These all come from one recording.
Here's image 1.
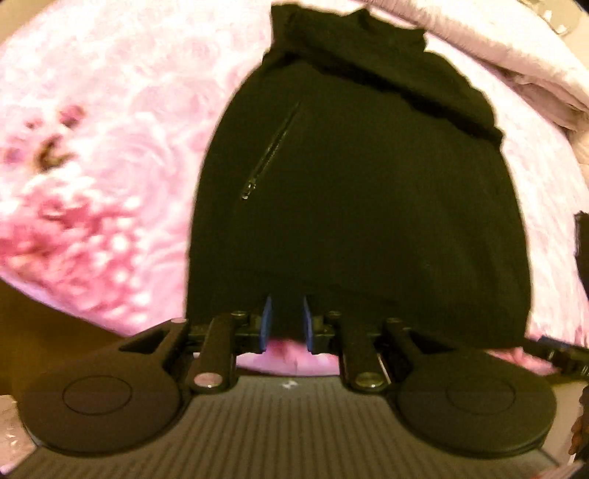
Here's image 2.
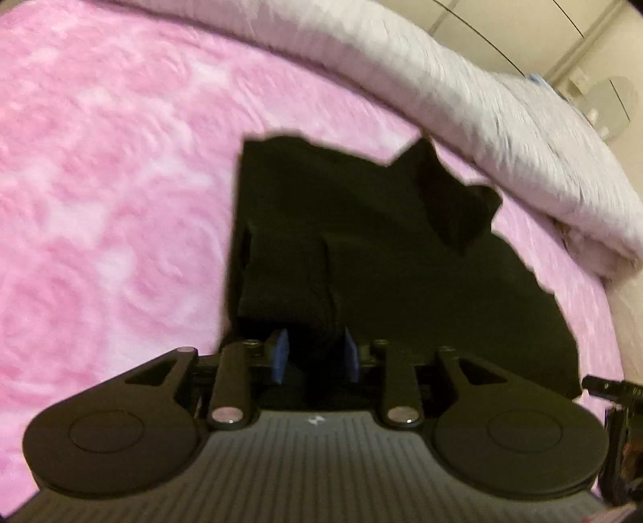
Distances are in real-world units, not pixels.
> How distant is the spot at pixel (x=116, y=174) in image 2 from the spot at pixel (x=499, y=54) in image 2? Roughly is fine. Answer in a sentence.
The spot at pixel (x=116, y=174) in image 2 lies at a distance from the spot at pixel (x=499, y=54) in image 2 of about 80 in.
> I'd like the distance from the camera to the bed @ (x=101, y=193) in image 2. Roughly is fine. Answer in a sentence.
The camera sees the bed @ (x=101, y=193) in image 2 at a depth of 7 in.
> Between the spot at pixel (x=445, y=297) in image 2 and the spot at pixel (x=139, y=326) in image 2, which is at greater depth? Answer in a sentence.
Measured from the camera, the farther of the spot at pixel (x=445, y=297) in image 2 and the spot at pixel (x=139, y=326) in image 2 is the spot at pixel (x=445, y=297) in image 2.
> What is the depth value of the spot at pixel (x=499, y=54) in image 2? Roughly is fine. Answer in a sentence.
The z-distance from the camera to the spot at pixel (x=499, y=54) in image 2 is 50 in.
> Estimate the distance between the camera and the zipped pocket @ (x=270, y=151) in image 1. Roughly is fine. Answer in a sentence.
Along the camera's viewing axis, the zipped pocket @ (x=270, y=151) in image 1 is 11 in out.
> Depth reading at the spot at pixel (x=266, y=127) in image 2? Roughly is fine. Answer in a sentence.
Relative to the camera, the spot at pixel (x=266, y=127) in image 2 sits at a depth of 12 in.
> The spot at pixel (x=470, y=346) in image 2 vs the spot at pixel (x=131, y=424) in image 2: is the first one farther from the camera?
yes
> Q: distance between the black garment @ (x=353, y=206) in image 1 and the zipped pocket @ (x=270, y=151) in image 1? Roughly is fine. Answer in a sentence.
Between the black garment @ (x=353, y=206) in image 1 and the zipped pocket @ (x=270, y=151) in image 1, the distance is 4 in.
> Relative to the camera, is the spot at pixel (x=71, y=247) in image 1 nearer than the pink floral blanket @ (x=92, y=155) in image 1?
yes
